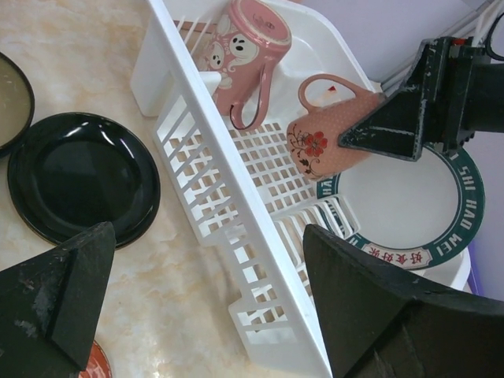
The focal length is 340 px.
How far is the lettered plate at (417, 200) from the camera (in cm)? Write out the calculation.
Physical size: about 17.3 cm
Edge pixels: (350, 237), (479, 173)
Size in pixels = sqrt((479 - 350)^2 + (237 - 173)^2) = 144 px
Distance = focal length * physical size / size in pixels = 340 * 17.3 / 144 = 40.8 cm
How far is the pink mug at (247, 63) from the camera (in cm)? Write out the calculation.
Physical size: about 8.5 cm
Edge pixels: (205, 49), (273, 73)
Size in pixels = sqrt((273 - 205)^2 + (73 - 49)^2) = 72 px
Distance = focal length * physical size / size in pixels = 340 * 8.5 / 72 = 40.1 cm
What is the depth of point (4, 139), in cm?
30.3
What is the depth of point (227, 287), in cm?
39.9
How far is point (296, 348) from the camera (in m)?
0.288
